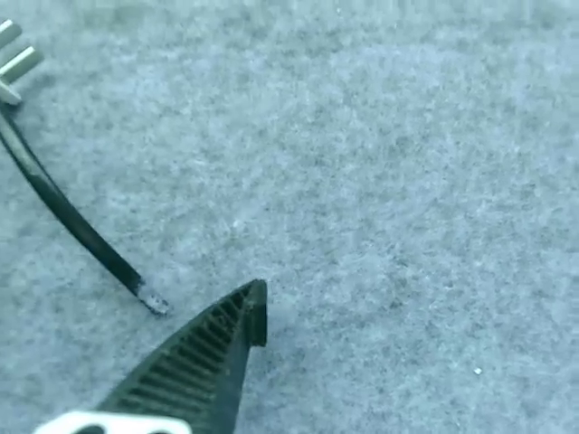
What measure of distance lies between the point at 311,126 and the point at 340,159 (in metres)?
0.01

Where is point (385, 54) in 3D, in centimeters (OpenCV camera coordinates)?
(3.1, -5.8, 14.6)

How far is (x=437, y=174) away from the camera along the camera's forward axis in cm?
14.0

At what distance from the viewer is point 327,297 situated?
0.432ft

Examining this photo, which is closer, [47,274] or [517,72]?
[47,274]

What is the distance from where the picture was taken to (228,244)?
0.432ft

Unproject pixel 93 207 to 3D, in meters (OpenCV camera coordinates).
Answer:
(-0.066, -0.003, 0.131)

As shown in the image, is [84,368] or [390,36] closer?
[84,368]

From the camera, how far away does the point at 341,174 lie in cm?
13.8

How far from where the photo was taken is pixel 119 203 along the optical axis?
131mm

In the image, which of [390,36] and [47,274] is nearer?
[47,274]

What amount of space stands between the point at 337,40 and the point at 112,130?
84 millimetres

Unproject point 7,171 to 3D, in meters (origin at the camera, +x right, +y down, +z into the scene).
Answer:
(-0.094, -0.015, 0.131)

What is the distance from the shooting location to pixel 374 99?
143 millimetres

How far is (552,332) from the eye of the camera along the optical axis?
13.3cm

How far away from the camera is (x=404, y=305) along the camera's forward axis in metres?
0.13

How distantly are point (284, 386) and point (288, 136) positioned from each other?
0.08 metres

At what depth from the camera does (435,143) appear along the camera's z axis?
14.2cm

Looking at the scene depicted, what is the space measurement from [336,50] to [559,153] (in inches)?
3.39

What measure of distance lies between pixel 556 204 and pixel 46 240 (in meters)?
0.17

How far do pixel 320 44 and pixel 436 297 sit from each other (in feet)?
0.31
